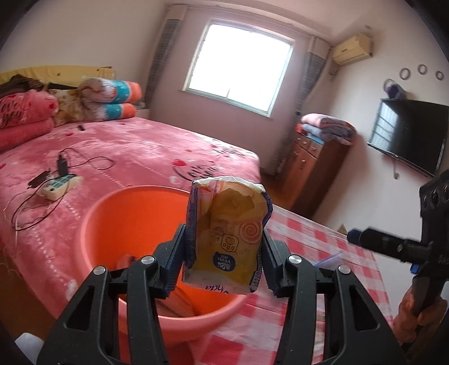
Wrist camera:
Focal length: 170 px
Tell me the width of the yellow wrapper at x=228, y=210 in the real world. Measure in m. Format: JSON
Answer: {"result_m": 0.046}
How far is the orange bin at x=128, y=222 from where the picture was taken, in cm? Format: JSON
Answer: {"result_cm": 23.7}
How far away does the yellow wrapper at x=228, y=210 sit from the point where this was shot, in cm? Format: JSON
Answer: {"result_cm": 10.5}
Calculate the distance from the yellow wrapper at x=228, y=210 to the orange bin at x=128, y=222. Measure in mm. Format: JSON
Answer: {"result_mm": 205}
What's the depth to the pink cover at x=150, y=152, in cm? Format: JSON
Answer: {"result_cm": 94.7}
